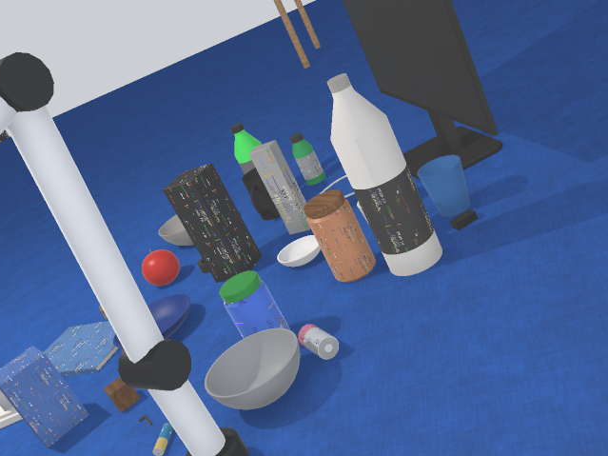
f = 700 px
> How far is the battery at (x=318, y=341) located from the surface at (x=147, y=242) (cm)? Answer in JSON.
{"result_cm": 95.1}
> distance the cube at (x=121, y=394) and the cup at (x=445, y=185)
Use cm. Answer in JSON.
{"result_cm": 60.5}
> What's the camera-distance offset of the bowl at (x=299, y=251) beyond the battery at (x=318, y=341) (cm)? Answer in JSON.
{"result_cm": 35.8}
> Now find how far the surface at (x=245, y=148) is from the bowl at (x=299, y=251). Use cm. Answer in JSON.
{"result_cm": 37.6}
> For this image, determine the depth of the cup at (x=445, y=185). Use cm. Answer in JSON.
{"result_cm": 113.4}
